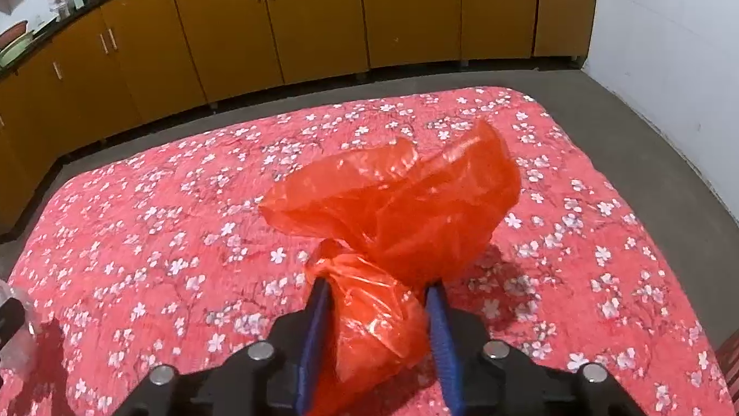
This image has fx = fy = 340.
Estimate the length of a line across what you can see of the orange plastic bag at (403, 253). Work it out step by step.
True size ~ 7.2 cm
Edge pixels: (379, 147), (426, 352)
Apparent size = sqrt((426 - 379)**2 + (352 - 147)**2) = 210 px
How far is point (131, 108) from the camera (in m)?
1.24
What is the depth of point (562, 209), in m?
0.17
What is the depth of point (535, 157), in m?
0.21
